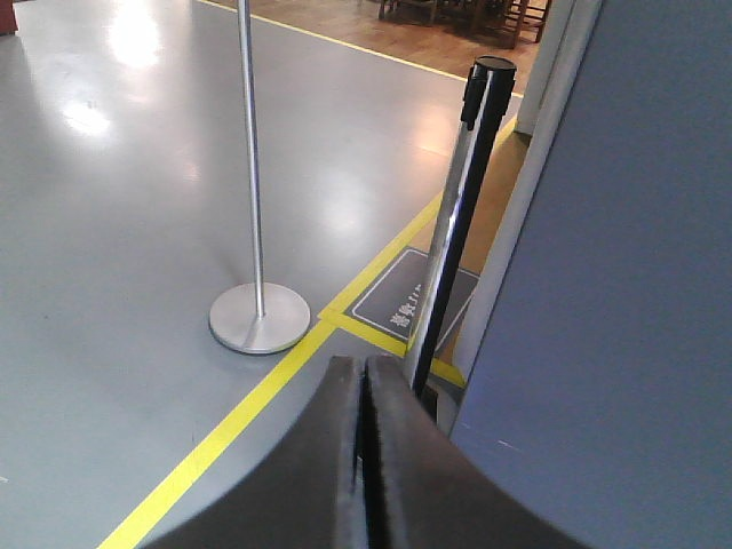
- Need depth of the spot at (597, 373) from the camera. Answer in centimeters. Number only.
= 55.5
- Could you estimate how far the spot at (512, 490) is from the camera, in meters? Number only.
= 0.683
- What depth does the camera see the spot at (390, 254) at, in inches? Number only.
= 75.1
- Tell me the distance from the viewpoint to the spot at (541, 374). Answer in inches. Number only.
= 23.0
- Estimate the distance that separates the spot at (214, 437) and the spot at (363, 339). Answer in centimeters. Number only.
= 47.6
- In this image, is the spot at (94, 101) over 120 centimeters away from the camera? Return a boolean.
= true
